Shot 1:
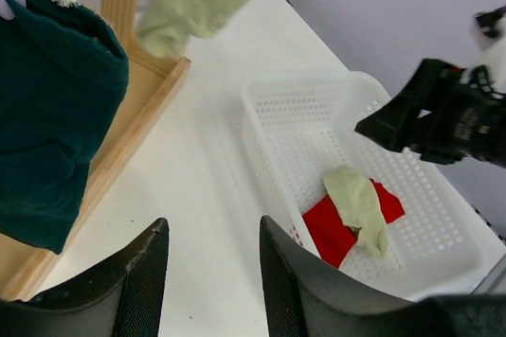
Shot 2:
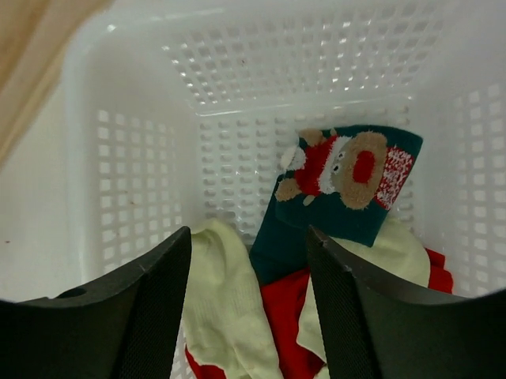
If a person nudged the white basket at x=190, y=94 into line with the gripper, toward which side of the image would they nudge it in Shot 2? right
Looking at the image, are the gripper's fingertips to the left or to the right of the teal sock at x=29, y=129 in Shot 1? right
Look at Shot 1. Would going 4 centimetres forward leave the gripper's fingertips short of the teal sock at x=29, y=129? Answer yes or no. Yes
